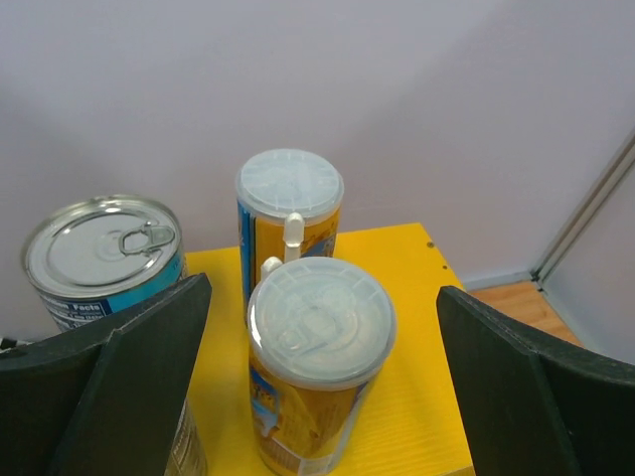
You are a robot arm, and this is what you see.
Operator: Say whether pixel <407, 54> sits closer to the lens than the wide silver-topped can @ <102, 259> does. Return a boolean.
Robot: false
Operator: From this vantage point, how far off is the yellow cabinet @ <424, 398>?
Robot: around 29.6 cm
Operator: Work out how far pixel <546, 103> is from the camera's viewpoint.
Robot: around 58.6 cm
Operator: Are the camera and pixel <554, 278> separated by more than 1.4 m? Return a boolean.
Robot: false
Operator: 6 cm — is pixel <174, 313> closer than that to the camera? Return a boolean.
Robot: false
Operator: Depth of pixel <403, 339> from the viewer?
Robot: around 33.2 cm
